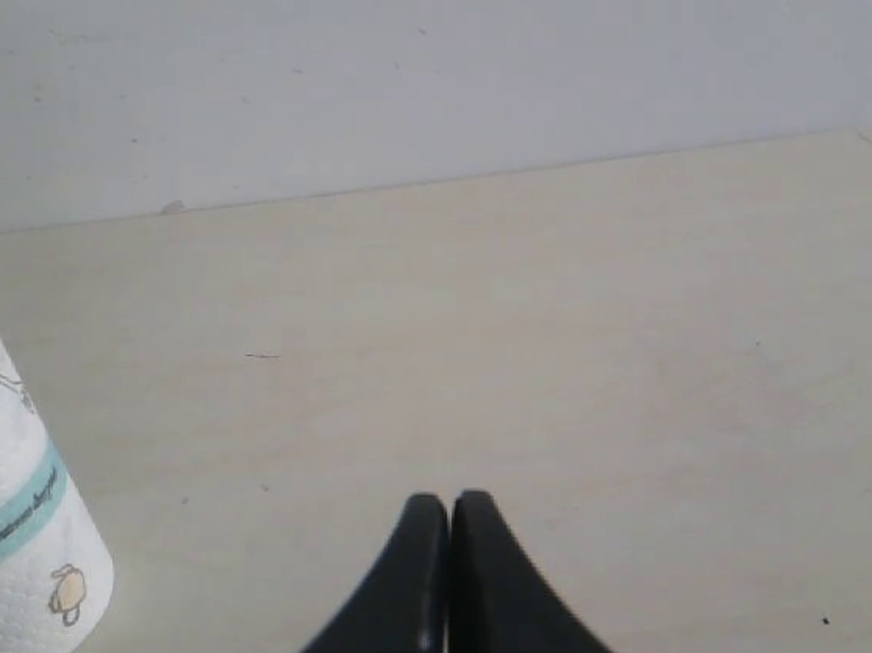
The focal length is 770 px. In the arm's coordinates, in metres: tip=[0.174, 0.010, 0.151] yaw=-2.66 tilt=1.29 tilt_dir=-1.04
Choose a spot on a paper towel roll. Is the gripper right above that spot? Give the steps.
Paper towel roll: at (35, 563)
Where the gripper would land: below the picture
Offset right in the picture ≈ -0.175 m
Offset up in the picture ≈ 0.110 m
Picture right, in the arm's axes = (cos(yaw), sin(yaw)) = (cos(-2.66), sin(-2.66)) = (-0.886, -0.463)
Picture up, in the arm's axes = (-sin(yaw), cos(yaw)) = (0.463, -0.886)
Move = offset right × picture right + offset up × picture up = -0.175 × (-0.886, -0.463) + 0.110 × (0.463, -0.886) = (0.206, -0.016) m
New position = tip + move = (0.174, 0.010) + (0.206, -0.016) = (0.380, -0.006) m
Length of the move = √(0.206² + (-0.016)²) = 0.207 m
Lined up (within 0.02 m)? 0.207 ≥ 0.02, so no
